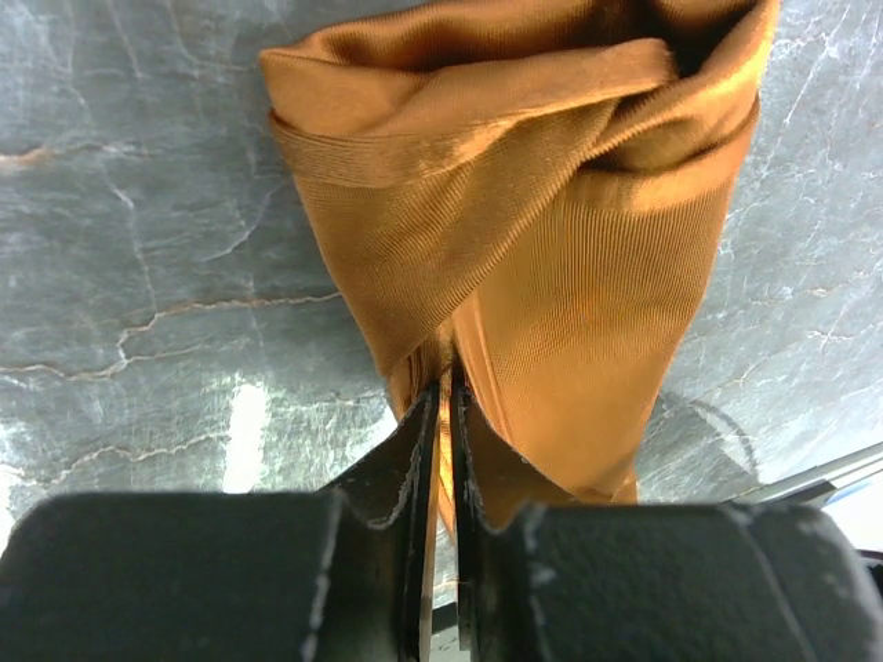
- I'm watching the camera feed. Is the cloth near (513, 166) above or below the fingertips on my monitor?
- above
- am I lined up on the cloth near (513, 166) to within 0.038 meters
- no
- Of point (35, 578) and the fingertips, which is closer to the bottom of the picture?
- point (35, 578)
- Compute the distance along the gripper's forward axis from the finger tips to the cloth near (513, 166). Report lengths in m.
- about 0.013 meters
